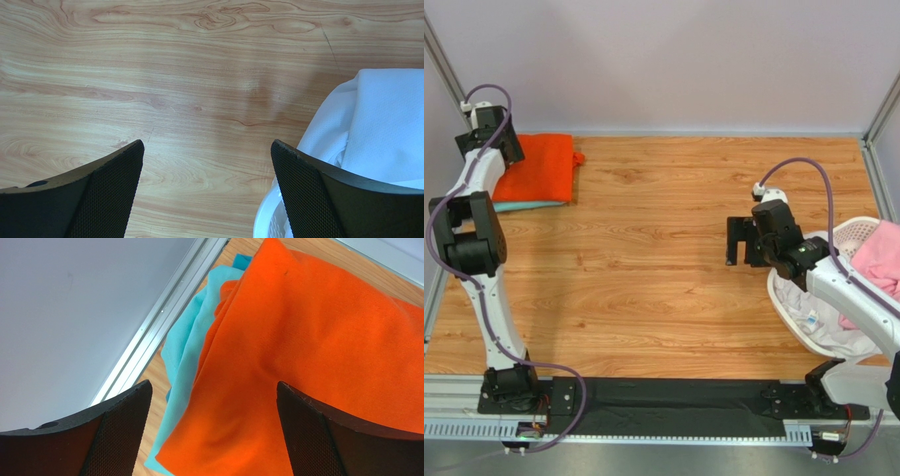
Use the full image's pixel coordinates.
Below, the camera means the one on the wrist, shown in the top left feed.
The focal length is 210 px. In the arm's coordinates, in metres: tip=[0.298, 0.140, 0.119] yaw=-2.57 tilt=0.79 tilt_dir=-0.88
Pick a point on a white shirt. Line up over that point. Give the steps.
White shirt: pixel (383, 123)
Where the gripper would land: (220, 123)
Offset right in the image ~ 0.117 m
Offset up in the image ~ 0.013 m
Image right, in the arm's axes = (cos(yaw), sin(yaw)) = (cos(-2.57), sin(-2.57)) = (-0.841, -0.541)
Image up, in the arm's axes = (-sin(yaw), cos(yaw)) = (0.541, -0.841)
Move = offset right * image right + offset up * image up = 0.117 * (-0.841, -0.541) + 0.013 * (0.541, -0.841) = (-0.091, -0.074) m
New position = tip + move = (0.298, 0.140) + (-0.091, -0.074) = (0.207, 0.066) m
Distance to move = sqrt((-0.091)**2 + (-0.074)**2) = 0.117 m
Lined up before the move (within 0.02 m)? 0.117 >= 0.02, so no
